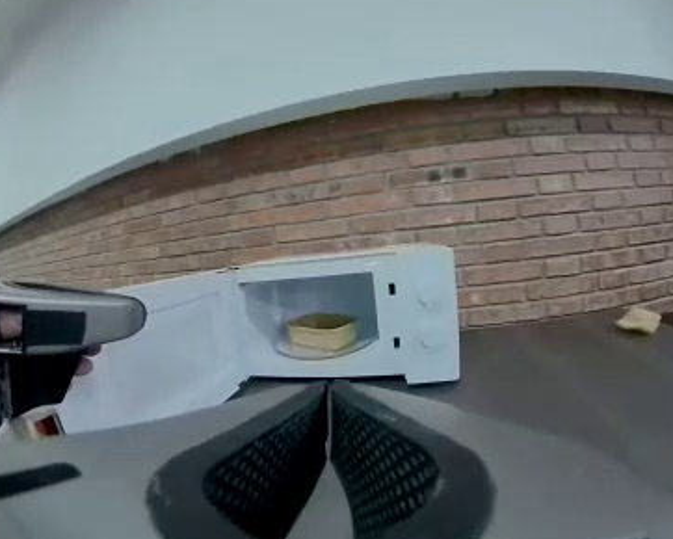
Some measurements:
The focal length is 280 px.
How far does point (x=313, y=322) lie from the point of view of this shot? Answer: roughly 72.2 centimeters
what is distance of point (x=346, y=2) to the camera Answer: roughly 57.9 centimeters
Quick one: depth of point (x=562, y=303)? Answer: roughly 67.1 centimeters
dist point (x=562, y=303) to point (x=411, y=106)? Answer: roughly 71.0 centimeters
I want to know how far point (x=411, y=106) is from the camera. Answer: roughly 70.6 centimeters
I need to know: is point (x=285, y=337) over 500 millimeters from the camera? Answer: yes
